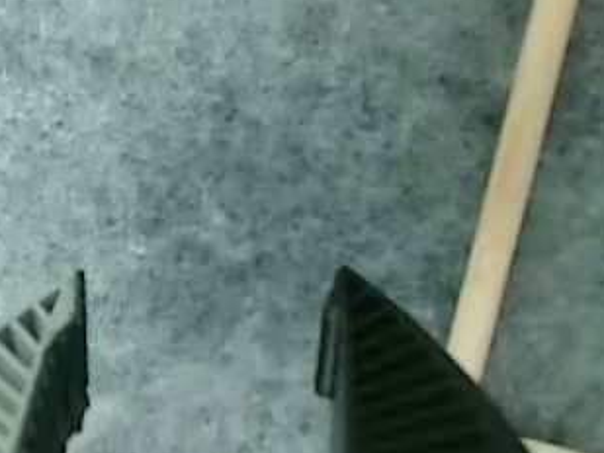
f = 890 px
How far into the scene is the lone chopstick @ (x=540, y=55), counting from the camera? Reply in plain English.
Close to 11.9 cm.
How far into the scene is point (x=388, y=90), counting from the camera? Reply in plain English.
Close to 12.0 cm.
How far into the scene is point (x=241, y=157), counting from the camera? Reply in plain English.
Close to 12.1 cm.
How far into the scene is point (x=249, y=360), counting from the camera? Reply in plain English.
Close to 12.8 cm.
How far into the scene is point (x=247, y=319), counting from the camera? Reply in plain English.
Close to 12.7 cm.
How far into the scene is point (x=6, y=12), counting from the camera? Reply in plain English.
Close to 11.4 cm.
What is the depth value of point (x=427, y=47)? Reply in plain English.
Roughly 11.9 cm.
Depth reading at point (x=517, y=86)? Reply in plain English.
Around 12.0 cm.
